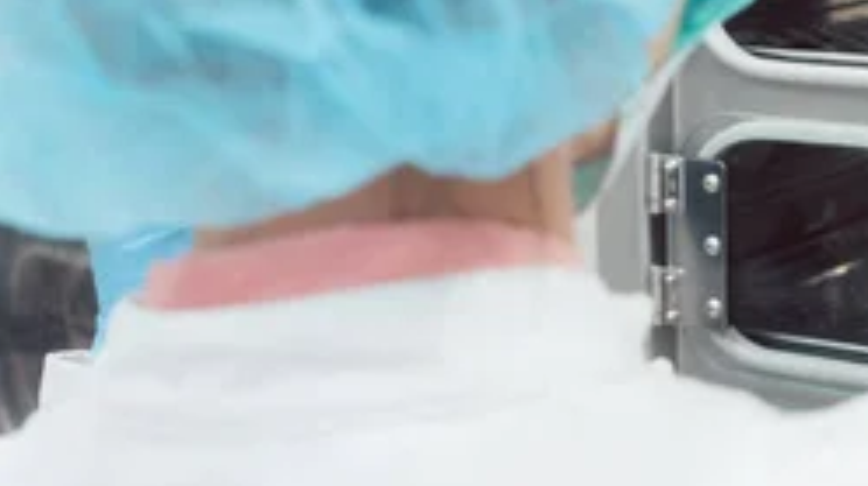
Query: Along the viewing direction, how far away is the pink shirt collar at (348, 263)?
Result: It's 34.6 in away.
